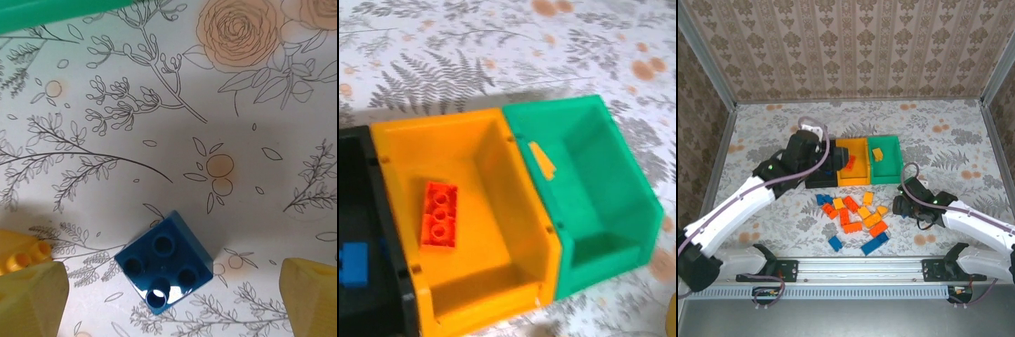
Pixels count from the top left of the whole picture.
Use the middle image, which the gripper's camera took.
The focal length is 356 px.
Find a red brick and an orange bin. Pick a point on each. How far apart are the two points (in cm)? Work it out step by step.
Red brick: at (437, 215), depth ≈ 33.2 cm
Orange bin: at (489, 144), depth ≈ 34.4 cm
Difference in the image plane ≈ 8.3 cm
Depth difference = 34.4 − 33.2 = 1.2 cm
Straight-line distance = √(difference in the image plane² + depth difference²) = √(8.3² + 1.2²) = 8.4 cm
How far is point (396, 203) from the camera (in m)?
0.263
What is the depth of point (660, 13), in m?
0.635
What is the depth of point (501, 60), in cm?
47.0
